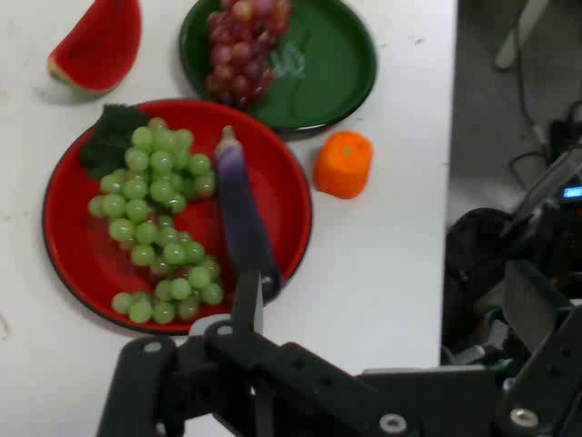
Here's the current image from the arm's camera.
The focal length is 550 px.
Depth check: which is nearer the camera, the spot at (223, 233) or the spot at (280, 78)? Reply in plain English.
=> I'd say the spot at (223, 233).
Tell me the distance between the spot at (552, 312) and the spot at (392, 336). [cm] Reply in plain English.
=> I get 38.1 centimeters.
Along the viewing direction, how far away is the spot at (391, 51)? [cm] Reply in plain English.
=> About 67.2 centimeters.
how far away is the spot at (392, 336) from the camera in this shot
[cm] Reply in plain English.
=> The depth is 51.7 centimeters.
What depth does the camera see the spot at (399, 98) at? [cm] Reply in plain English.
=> Estimated at 64.0 centimeters.
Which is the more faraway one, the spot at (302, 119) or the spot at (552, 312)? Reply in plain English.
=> Probably the spot at (302, 119).
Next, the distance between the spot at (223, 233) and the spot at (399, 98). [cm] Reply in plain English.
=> Best guess: 26.6 centimeters.
